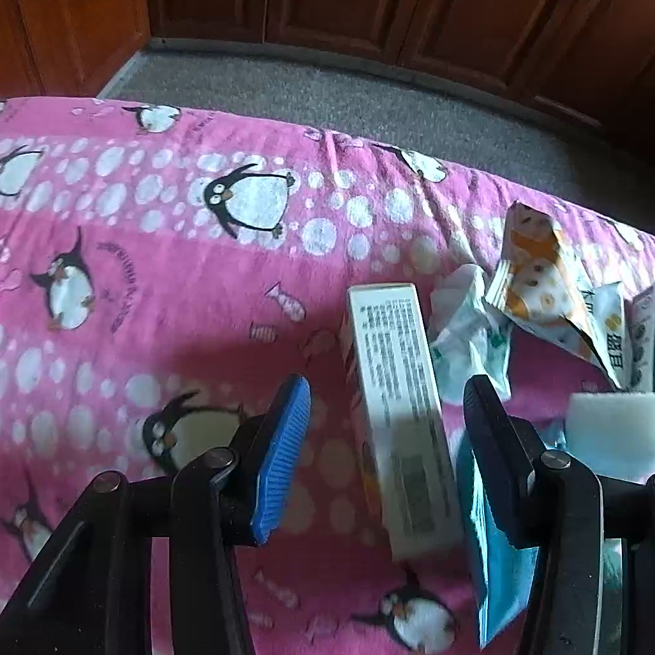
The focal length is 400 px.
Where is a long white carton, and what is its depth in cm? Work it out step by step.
Position in the image: (401, 417)
Opposite edges: (365, 427), (440, 411)
Size in the image = sqrt((440 - 365)**2 + (427 - 411)**2) = 77 px
Real size ~ 2.7 cm
Distance from the camera = focal length * real size / size in the image = 400 * 2.7 / 77 = 14.0 cm
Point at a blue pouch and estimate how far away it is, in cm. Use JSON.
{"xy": [497, 564], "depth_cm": 10.0}
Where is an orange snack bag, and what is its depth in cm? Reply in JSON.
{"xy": [538, 283], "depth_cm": 16.7}
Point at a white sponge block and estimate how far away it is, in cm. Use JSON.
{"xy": [621, 426], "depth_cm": 15.9}
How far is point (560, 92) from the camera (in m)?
1.044
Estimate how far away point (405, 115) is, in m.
1.052
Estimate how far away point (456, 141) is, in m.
1.059
